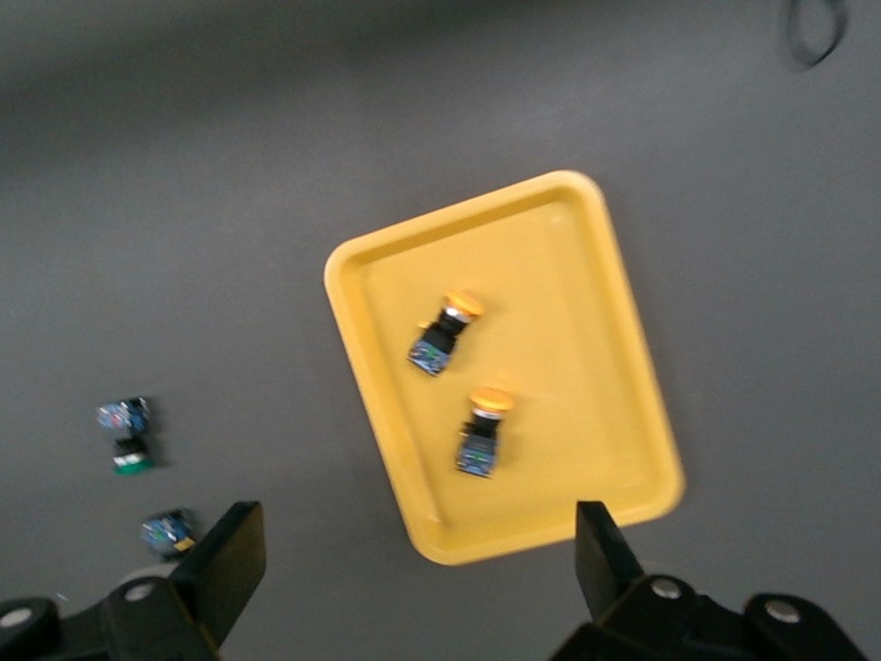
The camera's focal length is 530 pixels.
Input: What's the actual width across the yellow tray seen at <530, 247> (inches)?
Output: Around 10.4 inches, I'd say.
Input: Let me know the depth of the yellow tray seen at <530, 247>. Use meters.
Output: I'd say 0.506 meters.
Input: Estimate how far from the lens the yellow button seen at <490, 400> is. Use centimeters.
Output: Somewhere near 52.0 centimeters.
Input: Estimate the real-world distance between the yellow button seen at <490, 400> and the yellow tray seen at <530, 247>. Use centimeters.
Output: approx 15.2 centimeters
